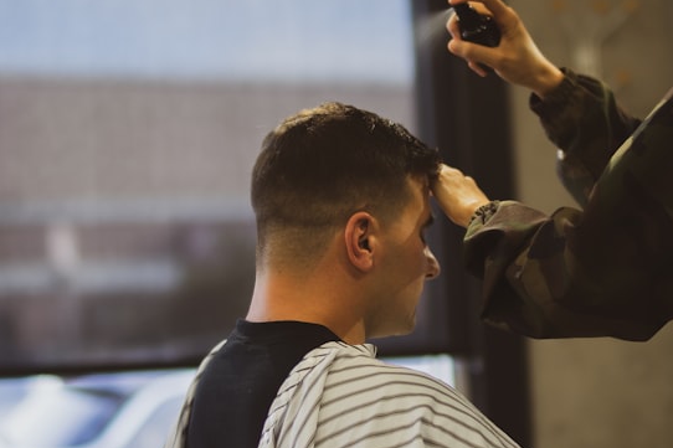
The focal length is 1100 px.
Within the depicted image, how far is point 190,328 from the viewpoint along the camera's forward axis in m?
3.17

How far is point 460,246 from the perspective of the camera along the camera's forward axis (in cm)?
331

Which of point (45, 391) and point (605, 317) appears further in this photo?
point (45, 391)

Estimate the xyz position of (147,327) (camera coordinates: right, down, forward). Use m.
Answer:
(-0.54, 0.29, 3.16)

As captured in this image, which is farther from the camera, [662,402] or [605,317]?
[662,402]

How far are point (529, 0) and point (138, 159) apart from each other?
51.9 inches

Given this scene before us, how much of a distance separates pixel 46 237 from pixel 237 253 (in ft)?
1.78

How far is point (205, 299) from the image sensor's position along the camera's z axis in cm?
320

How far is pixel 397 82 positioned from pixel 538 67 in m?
1.79

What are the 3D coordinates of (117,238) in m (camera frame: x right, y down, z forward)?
(-0.63, 0.04, 3.18)

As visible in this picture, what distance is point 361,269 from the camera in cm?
153

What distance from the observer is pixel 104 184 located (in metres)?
3.19

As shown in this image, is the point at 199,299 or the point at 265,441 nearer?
the point at 265,441

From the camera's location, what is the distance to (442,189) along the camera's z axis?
156cm

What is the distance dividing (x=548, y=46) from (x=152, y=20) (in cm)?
122

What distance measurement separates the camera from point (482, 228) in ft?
4.28

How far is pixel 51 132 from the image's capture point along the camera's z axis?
3169mm

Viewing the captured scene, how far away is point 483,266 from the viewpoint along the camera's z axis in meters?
1.33

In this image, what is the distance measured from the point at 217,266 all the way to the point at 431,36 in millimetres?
986

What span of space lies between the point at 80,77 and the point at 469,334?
1377 mm

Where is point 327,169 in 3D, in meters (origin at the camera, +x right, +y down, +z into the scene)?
(-0.01, -0.08, 1.55)
